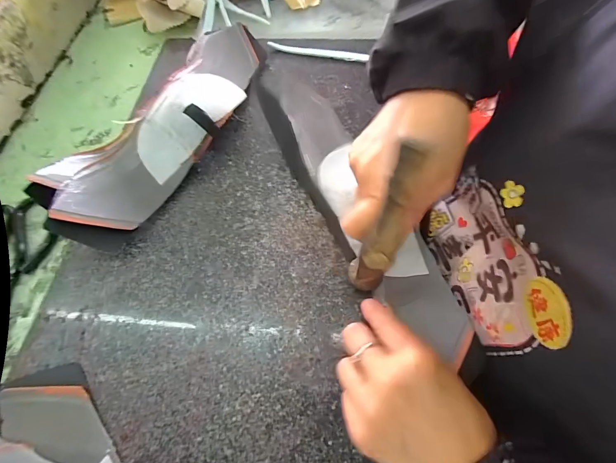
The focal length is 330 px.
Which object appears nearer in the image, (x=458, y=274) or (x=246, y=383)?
(x=246, y=383)

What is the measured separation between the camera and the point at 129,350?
27.1 centimetres

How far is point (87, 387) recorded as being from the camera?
0.259 meters

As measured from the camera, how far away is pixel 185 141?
1.099 feet

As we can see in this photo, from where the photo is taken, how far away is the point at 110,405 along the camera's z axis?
0.252m

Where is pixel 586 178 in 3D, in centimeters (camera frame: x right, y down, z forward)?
(14.3, -2.7, 16.9)

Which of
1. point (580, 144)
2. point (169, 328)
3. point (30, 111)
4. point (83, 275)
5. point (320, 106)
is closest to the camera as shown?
point (580, 144)

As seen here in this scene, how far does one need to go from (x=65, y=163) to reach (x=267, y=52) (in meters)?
0.281

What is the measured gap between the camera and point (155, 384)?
10.16 inches

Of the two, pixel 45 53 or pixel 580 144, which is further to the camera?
pixel 45 53

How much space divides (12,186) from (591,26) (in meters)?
0.559

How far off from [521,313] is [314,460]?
0.173 m

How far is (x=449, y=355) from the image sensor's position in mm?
246

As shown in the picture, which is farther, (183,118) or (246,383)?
(183,118)

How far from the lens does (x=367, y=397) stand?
19.3cm

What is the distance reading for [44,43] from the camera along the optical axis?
488mm

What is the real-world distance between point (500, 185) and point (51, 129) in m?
0.528

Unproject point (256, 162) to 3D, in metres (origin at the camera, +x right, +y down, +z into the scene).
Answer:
(-0.056, -0.075, 0.358)

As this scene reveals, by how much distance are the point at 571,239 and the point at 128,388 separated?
0.319 m

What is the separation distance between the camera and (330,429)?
0.776 ft

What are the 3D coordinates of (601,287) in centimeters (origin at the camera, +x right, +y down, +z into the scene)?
(14.9, 2.9, 16.6)

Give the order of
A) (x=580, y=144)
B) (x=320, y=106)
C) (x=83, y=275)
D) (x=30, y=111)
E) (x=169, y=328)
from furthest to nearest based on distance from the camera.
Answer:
(x=30, y=111), (x=320, y=106), (x=83, y=275), (x=169, y=328), (x=580, y=144)

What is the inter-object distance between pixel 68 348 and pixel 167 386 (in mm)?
95
